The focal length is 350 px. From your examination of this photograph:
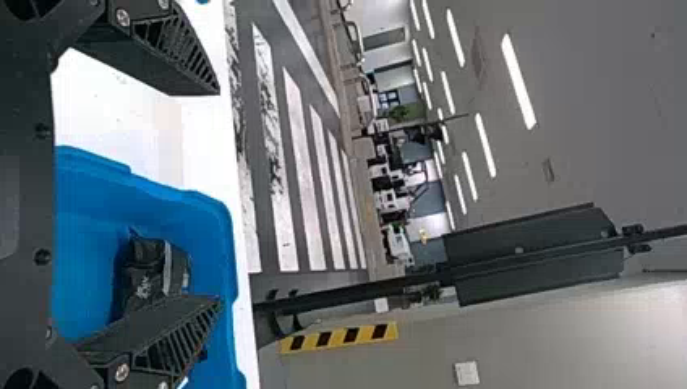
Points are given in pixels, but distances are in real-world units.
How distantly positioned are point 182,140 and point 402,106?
7447 mm

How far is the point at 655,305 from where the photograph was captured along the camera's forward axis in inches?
77.49

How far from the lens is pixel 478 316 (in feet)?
7.077

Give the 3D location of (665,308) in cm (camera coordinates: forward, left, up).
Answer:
(195.5, -176.6, -64.9)

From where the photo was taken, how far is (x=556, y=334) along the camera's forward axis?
6.716 feet

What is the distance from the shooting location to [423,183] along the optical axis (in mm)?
7856

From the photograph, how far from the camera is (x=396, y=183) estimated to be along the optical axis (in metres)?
7.863

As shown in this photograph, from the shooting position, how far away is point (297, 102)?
4.168 m

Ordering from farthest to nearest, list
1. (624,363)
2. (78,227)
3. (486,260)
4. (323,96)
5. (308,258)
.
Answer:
(323,96) > (308,258) > (624,363) > (486,260) > (78,227)

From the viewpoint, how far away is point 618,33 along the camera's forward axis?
2.464 meters

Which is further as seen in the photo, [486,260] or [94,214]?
[486,260]

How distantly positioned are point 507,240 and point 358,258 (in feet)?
14.628

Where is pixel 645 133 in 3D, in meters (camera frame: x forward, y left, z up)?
(2.409, -2.048, 0.409)

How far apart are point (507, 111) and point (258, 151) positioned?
3943mm

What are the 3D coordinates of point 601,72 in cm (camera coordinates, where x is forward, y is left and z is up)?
(273.5, -198.3, 94.8)

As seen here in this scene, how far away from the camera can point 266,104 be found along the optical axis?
311.4 cm

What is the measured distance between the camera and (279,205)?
2935mm

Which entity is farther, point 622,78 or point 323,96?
point 323,96

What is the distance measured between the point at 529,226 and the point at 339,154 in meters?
4.822

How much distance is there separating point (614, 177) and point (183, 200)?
3.435 meters

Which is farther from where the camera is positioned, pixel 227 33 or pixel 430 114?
pixel 430 114

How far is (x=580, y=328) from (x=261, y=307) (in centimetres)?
181.3

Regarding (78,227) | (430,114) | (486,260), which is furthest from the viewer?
(430,114)
